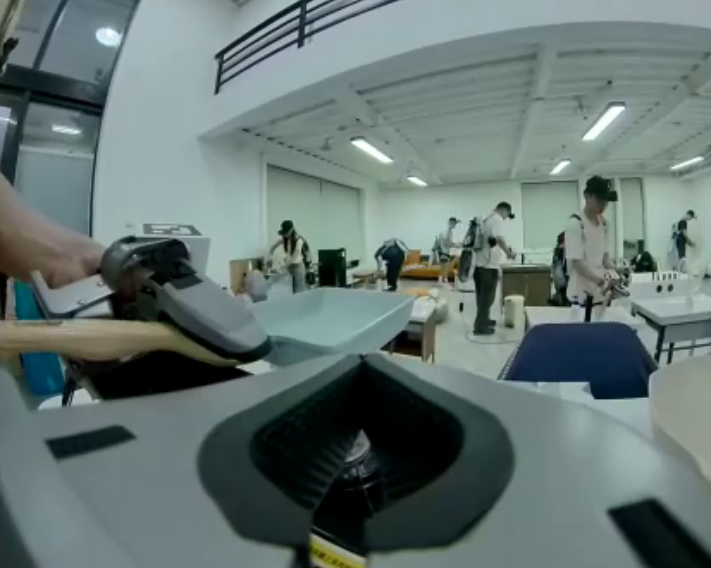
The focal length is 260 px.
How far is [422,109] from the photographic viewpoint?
2.635m

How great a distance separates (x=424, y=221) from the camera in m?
5.349

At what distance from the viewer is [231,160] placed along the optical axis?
3122mm

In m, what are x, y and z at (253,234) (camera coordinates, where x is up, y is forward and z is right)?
(0.688, 3.655, -1.506)

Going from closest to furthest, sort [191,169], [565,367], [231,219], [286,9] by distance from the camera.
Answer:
[565,367] < [286,9] < [191,169] < [231,219]

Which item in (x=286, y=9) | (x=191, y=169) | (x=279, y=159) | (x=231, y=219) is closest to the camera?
(x=286, y=9)

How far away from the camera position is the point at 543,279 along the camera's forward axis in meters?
3.203

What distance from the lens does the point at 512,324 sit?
310.8cm

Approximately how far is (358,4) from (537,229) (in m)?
4.828

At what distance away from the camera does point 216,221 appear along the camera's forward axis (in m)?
3.112

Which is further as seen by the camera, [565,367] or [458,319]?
[458,319]

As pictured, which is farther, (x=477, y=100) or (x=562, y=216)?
(x=562, y=216)

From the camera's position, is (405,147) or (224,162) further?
(405,147)

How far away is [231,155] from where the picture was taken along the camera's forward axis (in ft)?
10.196

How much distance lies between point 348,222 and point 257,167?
8.320 ft

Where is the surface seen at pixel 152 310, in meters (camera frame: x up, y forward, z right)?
(-0.024, 0.160, -0.142)

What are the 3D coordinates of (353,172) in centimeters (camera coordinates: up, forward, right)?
(249.9, 549.8, -4.8)

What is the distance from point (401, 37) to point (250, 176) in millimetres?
2846

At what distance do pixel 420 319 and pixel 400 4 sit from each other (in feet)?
8.458

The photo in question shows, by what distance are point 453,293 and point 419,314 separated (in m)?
3.075

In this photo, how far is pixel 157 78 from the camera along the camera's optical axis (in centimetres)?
199.6

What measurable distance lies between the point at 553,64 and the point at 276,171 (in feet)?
12.986

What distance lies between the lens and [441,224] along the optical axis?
5.185 meters
